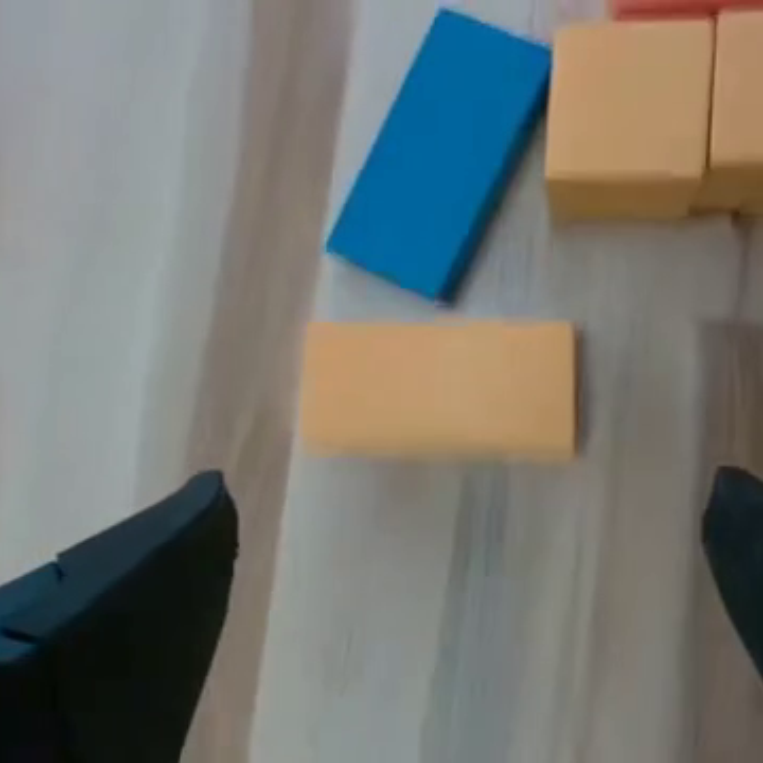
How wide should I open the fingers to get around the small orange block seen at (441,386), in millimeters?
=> 29mm
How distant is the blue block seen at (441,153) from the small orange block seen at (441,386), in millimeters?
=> 50mm
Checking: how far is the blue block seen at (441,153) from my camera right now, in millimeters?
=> 145mm
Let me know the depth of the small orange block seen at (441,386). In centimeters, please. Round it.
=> 14cm
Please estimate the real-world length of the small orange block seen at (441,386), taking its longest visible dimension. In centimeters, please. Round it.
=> 6cm
